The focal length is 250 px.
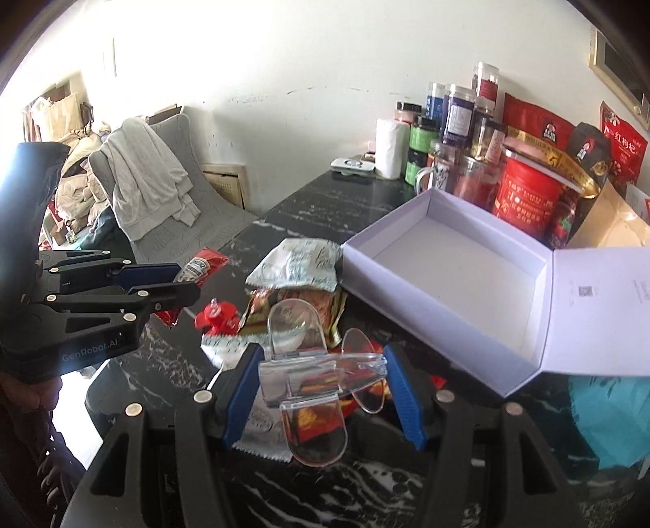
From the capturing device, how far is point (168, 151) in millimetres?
741

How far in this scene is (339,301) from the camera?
0.263 m

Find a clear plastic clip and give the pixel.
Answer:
[313,378]

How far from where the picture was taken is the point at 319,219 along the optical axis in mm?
414

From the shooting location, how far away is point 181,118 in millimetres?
751

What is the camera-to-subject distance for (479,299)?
27.9 centimetres

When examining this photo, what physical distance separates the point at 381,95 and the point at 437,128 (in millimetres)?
233

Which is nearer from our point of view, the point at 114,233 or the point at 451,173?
the point at 451,173

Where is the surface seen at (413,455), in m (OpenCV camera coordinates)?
(0.077, 0.149, 0.165)

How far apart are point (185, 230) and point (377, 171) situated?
0.729 meters

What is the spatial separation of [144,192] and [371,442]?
938 mm

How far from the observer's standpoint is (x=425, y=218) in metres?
0.409

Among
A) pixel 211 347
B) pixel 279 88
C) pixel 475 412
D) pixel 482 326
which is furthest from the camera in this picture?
pixel 279 88

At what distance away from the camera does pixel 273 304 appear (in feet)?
0.753

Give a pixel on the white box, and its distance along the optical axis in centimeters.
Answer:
[443, 260], 33.1 centimeters

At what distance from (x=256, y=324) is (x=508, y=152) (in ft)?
1.287

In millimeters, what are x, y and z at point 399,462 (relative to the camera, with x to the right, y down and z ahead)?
(64, 152, 163)

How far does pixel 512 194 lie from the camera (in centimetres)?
29.5

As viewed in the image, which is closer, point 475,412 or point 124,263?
point 475,412
